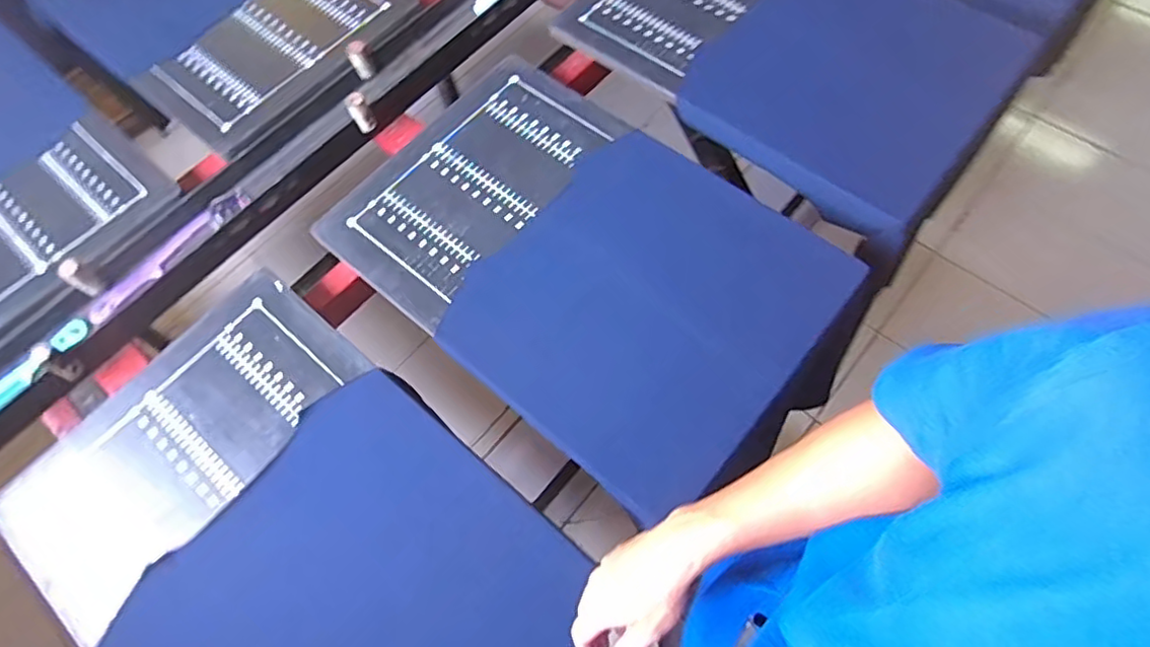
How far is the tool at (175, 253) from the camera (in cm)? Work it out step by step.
Edge pixels: (87, 321), (244, 192)
Physical span parallel to the image plane: about 27.0 cm
Span in pixels = sqrt((244 - 87)^2 + (321 - 192)^2) = 203 px
Focal length: about 620 px
Depth = focal length * physical span / span in pixels = 620 * 27.0 / 203 = 82.5 cm
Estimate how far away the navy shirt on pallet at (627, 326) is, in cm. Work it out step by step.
Edge pixels: (526, 225), (773, 447)
Physical span parallel to the image plane: about 39.6 cm
Span in pixels = sqrt((773 - 526)^2 + (447 - 225)^2) = 332 px
Depth = focal length * physical span / span in pixels = 620 * 39.6 / 332 = 74.0 cm
